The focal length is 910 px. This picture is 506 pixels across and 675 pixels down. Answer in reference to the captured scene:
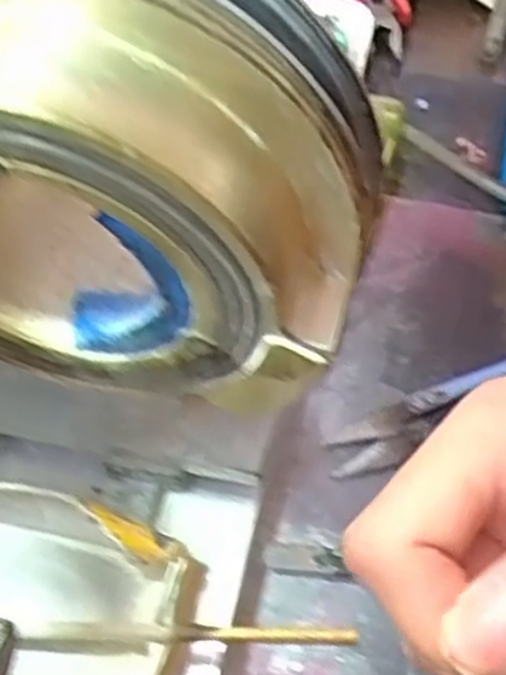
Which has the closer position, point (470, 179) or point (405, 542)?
point (405, 542)

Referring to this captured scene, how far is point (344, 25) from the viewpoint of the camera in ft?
1.336

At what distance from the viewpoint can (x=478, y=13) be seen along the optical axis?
17.35 inches

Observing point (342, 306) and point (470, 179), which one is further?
point (470, 179)

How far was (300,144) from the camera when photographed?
16.9 centimetres

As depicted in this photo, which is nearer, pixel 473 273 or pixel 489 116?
pixel 473 273

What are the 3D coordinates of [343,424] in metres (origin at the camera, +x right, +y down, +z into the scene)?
(0.033, 0.032, 0.331)

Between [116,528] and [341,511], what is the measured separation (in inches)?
3.58

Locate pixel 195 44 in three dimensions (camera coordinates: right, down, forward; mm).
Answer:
(-10, -48, 154)

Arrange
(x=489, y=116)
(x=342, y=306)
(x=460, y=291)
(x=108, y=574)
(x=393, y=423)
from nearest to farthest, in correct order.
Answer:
(x=342, y=306), (x=108, y=574), (x=393, y=423), (x=460, y=291), (x=489, y=116)

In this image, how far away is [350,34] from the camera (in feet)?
1.343

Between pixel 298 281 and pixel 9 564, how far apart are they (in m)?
0.150

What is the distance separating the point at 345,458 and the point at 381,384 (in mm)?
34

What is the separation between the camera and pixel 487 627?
0.520ft

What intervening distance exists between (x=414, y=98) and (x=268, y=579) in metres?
0.224

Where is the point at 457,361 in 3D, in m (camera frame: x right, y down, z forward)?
(0.078, 0.009, 0.349)

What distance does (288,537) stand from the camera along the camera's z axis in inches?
12.30

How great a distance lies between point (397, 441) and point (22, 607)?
0.140 m

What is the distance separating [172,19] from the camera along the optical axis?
0.152 metres

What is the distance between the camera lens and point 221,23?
0.153 m

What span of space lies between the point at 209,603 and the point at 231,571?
0.040 ft

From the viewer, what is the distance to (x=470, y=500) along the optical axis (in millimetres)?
174

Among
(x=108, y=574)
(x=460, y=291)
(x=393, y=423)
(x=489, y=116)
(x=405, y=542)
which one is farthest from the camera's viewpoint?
(x=489, y=116)
